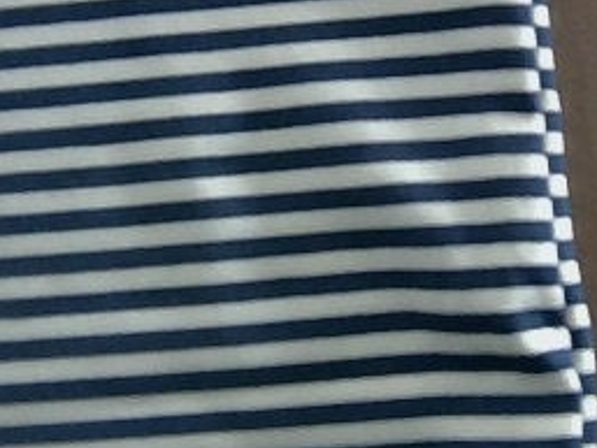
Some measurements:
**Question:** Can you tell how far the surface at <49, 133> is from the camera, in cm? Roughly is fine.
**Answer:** 17 cm.

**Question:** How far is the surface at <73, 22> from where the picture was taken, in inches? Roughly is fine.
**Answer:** 7 in.

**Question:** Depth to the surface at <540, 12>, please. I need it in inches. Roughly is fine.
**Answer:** 6 in.

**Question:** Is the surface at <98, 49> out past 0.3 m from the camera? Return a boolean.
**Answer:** False

